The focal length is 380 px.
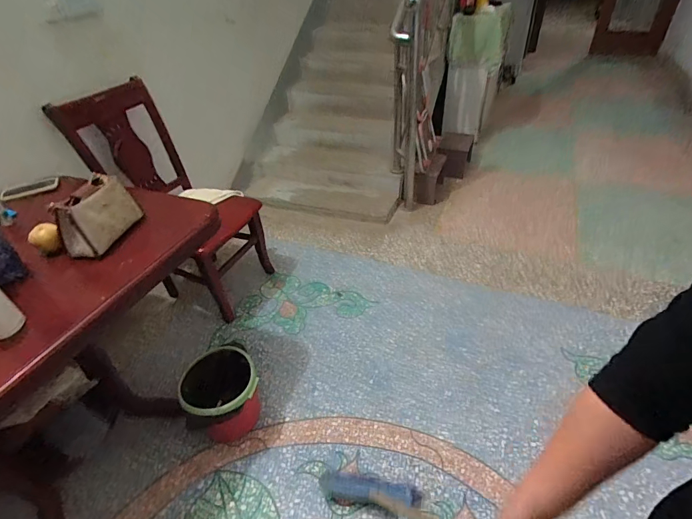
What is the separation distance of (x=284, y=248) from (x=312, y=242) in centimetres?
16.2

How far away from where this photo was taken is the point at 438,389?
1453mm

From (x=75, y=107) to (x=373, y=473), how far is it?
162.6 centimetres

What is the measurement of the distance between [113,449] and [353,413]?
80.9cm

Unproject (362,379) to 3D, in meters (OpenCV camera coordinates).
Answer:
(0.064, 0.476, 1.512)

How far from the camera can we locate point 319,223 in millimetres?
2333

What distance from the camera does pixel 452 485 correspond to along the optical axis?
3.914 feet

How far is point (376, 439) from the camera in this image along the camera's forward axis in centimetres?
132.5

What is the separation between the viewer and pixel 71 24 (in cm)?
139.6

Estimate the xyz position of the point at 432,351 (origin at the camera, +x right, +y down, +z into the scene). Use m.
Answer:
(0.360, 0.383, 1.594)

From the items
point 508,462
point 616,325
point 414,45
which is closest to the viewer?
point 508,462

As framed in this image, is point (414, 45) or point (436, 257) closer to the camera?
point (436, 257)

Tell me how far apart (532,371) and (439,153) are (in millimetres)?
1698

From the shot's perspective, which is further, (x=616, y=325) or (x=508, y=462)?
(x=616, y=325)

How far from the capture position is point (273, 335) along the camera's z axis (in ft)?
5.58

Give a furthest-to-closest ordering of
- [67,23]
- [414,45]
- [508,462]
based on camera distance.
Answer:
[414,45], [67,23], [508,462]

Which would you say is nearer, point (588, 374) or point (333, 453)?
point (333, 453)

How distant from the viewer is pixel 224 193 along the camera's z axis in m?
1.75

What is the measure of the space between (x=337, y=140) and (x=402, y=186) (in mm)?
644

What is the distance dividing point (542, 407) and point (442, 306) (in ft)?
1.88

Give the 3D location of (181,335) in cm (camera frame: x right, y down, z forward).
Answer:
(-75.4, 34.9, 177.6)

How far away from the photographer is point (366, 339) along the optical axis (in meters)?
1.66

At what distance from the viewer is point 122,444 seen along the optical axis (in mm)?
1302
